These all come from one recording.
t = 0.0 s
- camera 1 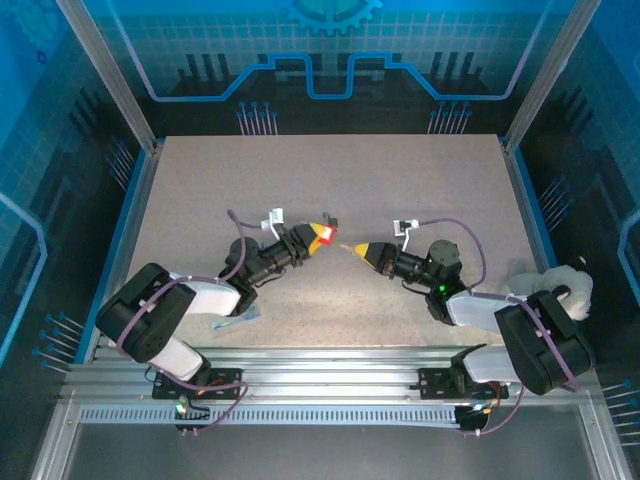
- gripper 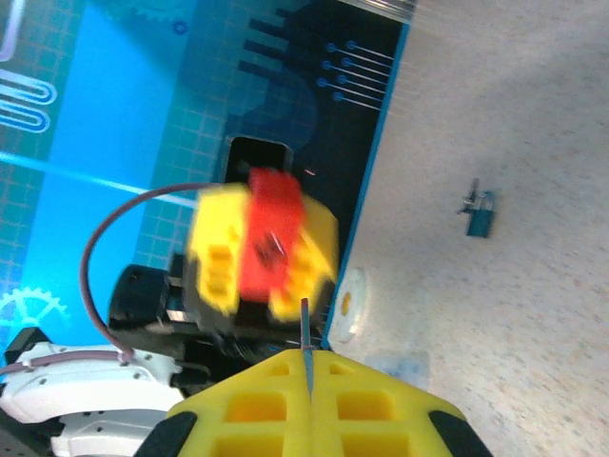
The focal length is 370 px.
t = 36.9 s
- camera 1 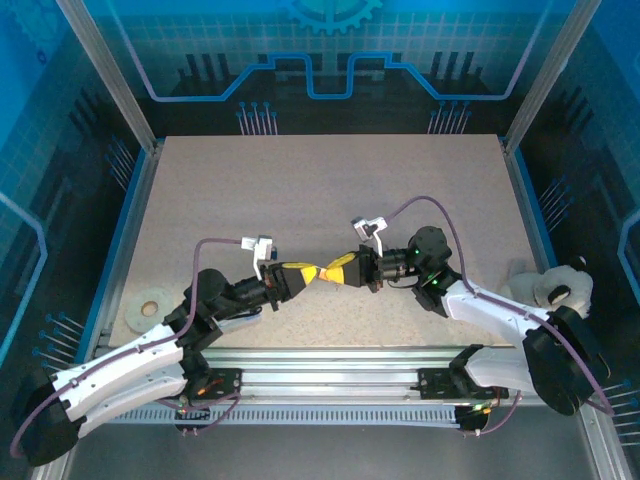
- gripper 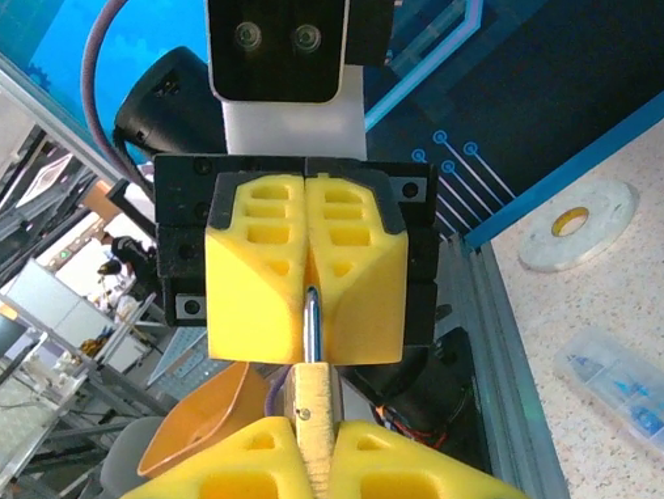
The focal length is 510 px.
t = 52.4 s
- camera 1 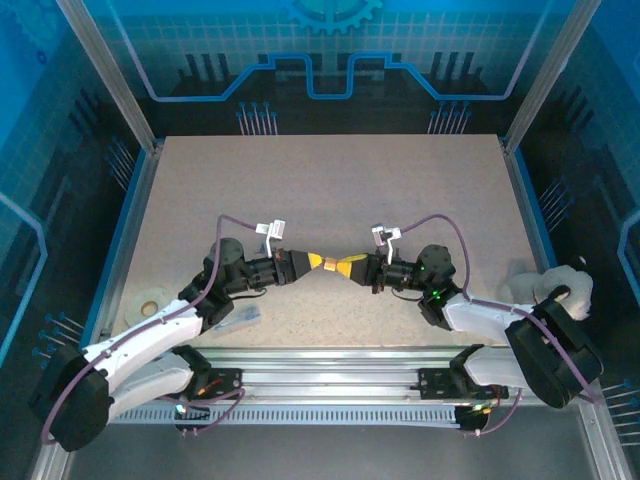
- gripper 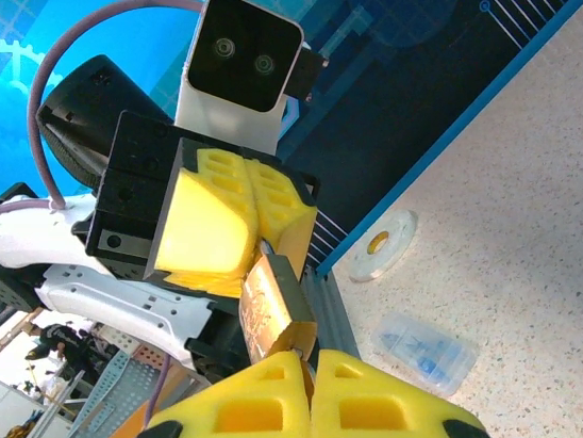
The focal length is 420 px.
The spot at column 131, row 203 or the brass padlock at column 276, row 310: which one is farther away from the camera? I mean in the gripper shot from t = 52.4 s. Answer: the spot at column 131, row 203
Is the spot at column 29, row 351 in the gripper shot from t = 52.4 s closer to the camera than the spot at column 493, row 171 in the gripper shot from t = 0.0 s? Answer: no
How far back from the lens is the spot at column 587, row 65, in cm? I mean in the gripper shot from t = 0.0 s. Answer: 26.0 cm
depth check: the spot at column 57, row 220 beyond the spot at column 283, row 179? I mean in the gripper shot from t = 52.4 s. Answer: yes
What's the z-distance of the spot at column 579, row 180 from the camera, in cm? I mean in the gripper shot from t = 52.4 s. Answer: 36.7 cm
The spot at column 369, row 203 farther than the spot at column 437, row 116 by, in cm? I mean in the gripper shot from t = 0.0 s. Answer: 19.3 cm
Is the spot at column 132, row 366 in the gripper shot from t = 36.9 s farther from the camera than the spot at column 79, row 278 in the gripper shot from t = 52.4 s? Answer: yes
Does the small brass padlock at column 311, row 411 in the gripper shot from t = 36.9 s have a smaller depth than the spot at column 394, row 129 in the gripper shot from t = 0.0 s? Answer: yes
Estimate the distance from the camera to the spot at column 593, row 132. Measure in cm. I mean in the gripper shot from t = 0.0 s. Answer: 24.0 cm
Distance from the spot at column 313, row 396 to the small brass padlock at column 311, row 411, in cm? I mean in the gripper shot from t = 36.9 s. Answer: 0.3 cm
